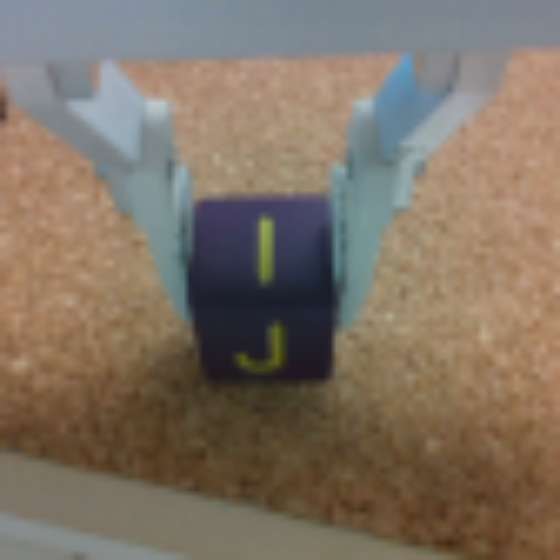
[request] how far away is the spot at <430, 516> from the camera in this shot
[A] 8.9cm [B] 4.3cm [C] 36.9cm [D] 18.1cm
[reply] [D]
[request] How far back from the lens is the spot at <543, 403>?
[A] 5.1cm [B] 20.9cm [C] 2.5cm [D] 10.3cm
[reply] [B]
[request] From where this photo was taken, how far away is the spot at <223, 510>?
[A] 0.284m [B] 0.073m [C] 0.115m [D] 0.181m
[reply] [D]
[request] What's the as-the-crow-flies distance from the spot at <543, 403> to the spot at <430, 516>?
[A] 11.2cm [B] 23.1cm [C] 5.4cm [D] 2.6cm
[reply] [C]
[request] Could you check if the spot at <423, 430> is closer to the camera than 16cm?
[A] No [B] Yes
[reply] [A]
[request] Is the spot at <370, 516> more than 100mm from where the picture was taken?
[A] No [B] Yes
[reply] [B]
